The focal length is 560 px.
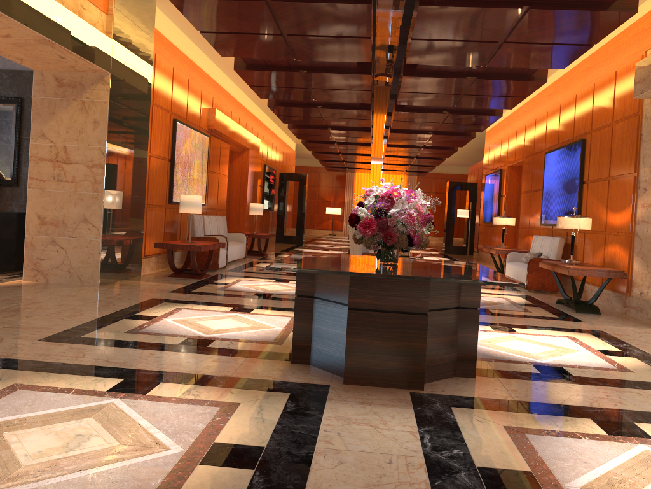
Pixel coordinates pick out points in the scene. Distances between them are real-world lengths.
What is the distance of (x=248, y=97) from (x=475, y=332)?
12556 mm

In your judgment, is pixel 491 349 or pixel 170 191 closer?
pixel 491 349

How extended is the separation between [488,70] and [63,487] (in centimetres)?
786

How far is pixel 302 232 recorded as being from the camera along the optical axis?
19855mm

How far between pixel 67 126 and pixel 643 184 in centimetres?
747

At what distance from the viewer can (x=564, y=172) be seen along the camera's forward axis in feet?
32.8

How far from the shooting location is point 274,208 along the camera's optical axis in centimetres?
2029

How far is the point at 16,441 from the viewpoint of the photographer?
2511mm

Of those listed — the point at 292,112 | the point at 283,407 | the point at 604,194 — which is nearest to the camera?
the point at 283,407

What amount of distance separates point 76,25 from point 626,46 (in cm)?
725

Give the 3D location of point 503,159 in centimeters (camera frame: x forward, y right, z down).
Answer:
(1498, 474, -166)

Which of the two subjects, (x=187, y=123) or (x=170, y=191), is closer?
(x=170, y=191)

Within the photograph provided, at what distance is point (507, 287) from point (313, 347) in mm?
6776

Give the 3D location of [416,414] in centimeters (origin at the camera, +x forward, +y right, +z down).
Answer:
(316, 51, 108)

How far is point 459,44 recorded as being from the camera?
22.8ft

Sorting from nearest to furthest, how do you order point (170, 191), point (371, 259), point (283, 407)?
point (283, 407) → point (371, 259) → point (170, 191)

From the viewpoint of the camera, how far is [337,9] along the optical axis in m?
6.02

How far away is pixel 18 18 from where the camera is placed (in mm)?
5327

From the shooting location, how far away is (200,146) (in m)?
11.1

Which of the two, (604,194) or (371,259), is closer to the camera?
(371,259)

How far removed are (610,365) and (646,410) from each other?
1157mm

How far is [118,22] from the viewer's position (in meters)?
7.34

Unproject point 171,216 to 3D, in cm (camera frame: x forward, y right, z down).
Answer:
(990, -270, -9)
